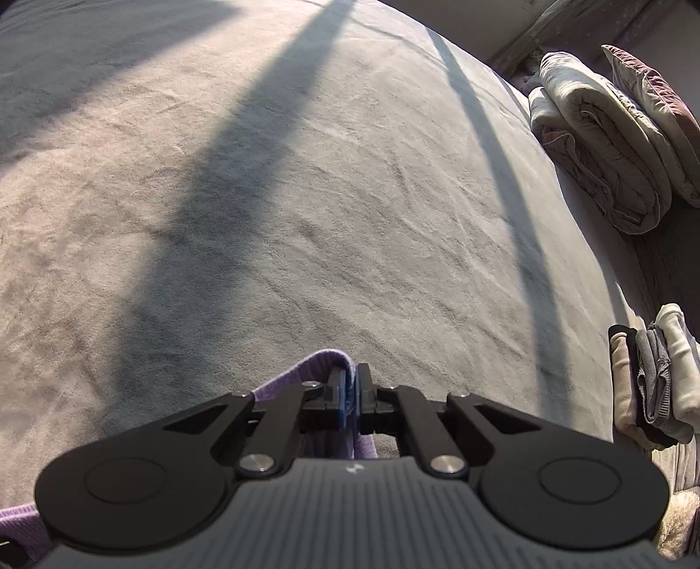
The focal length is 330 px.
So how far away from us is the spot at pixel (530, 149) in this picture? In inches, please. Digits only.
23.1
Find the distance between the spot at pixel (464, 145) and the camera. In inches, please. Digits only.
16.3
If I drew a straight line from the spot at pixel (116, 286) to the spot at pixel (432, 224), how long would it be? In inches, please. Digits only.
10.0
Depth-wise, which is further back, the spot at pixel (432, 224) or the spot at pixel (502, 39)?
spot at pixel (502, 39)
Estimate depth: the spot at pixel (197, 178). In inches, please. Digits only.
7.8
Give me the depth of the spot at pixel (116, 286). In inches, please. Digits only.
5.7
